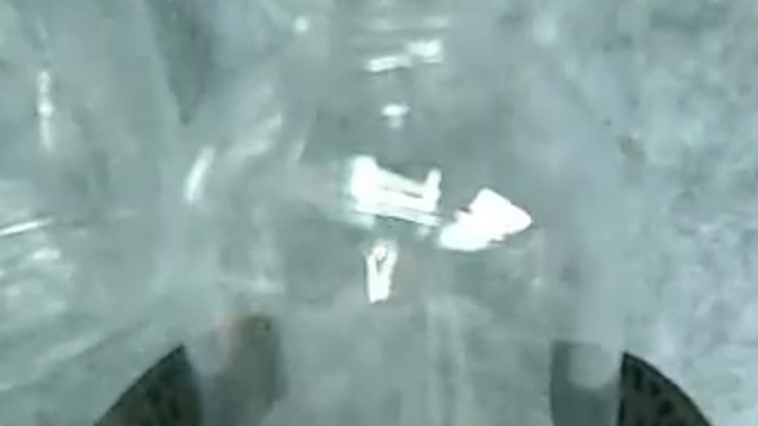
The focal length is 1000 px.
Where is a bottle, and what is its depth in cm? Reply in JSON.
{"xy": [391, 186], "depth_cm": 11.4}
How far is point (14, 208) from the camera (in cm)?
12.2
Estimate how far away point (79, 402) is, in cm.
13.1
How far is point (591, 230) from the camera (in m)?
0.117
